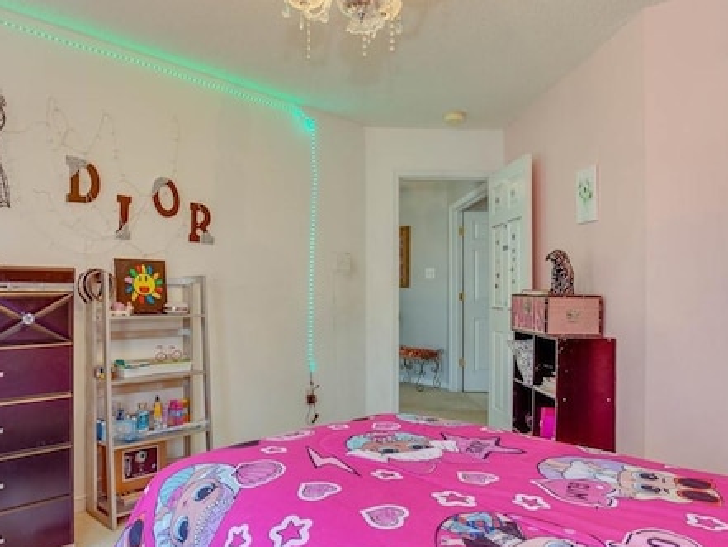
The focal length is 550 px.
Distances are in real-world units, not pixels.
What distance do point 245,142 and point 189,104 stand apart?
1.42 ft

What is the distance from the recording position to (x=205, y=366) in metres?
2.93

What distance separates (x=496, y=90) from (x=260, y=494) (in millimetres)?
3088

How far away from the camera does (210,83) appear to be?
10.6 feet

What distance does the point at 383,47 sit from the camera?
2970 mm

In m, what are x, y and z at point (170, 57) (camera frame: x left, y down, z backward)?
(1.06, -1.18, -2.96)

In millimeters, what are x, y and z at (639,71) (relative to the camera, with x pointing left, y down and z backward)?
(-1269, -934, -2742)

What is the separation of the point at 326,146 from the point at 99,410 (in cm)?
234

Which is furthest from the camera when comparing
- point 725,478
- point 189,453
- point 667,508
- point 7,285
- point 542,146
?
point 542,146

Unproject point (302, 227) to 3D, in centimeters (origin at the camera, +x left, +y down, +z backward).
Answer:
(43, -32, -381)

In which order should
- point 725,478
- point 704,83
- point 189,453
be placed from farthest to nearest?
point 189,453
point 704,83
point 725,478

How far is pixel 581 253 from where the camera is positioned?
328 cm

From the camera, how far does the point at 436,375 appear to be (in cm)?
610

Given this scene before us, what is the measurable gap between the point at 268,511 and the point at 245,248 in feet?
7.94

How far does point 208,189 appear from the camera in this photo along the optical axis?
3.24 metres

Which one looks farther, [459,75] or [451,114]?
[451,114]

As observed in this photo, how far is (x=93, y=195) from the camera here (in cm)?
267

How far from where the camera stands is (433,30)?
2783mm

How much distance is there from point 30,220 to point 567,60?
9.62ft

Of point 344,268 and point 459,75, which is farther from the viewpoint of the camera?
point 344,268

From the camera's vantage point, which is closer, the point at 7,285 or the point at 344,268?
the point at 7,285

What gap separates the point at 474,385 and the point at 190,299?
3.64 m

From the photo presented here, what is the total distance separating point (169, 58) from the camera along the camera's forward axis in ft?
9.76
